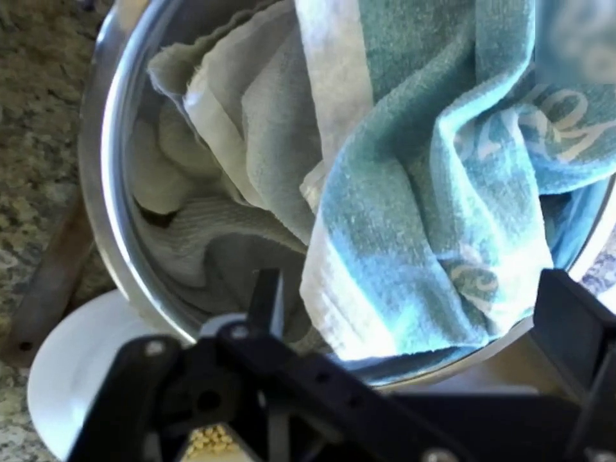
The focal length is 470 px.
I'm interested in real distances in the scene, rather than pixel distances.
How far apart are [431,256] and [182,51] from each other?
5.51 inches

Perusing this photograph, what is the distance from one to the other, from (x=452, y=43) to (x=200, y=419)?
164 millimetres

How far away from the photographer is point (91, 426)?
85 mm

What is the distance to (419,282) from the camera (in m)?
0.20

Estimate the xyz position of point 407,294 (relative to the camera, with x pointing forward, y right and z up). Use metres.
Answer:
(0.199, 0.042, -0.027)

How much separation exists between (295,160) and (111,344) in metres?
0.17

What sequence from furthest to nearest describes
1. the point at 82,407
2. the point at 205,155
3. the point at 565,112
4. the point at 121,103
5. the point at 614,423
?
the point at 82,407
the point at 205,155
the point at 565,112
the point at 121,103
the point at 614,423

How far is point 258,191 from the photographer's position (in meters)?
0.24

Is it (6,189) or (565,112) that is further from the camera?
(6,189)

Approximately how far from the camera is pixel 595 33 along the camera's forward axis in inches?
6.83

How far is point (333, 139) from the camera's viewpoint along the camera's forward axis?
20.9 centimetres

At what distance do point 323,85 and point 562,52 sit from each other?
95 mm

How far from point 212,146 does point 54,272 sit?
119 millimetres

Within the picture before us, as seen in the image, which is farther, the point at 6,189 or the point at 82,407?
the point at 82,407

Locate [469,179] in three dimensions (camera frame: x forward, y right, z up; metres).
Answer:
(0.201, 0.069, 0.022)

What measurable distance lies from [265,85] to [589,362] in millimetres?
168

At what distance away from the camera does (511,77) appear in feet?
0.57

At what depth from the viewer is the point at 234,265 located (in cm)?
27.5

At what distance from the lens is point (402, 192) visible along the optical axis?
191 millimetres

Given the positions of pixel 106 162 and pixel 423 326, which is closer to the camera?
pixel 106 162

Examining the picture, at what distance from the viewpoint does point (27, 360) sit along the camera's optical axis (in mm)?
295

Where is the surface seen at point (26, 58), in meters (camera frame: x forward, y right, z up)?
(0.228, -0.134, 0.083)

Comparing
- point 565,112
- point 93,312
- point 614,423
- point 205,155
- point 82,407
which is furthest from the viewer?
point 82,407
